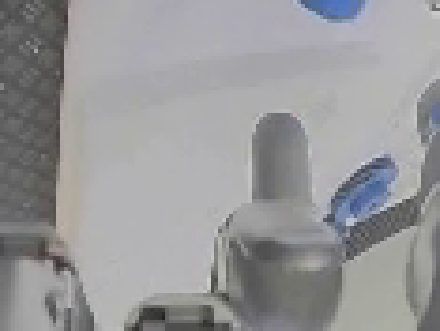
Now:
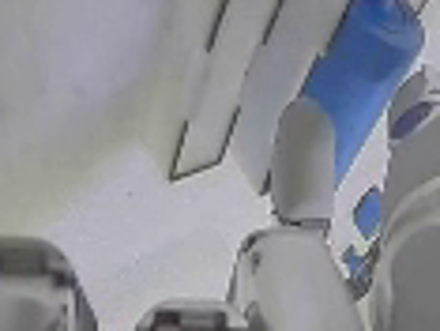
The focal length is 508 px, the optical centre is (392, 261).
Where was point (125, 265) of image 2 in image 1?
[318, 39]
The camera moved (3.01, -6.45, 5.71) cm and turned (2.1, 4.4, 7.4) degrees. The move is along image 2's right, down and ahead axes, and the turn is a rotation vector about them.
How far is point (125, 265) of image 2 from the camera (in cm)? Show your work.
In image 1: (318, 39)
Lens distortion: too large to triangulate
Depth ≈ 15.3 cm
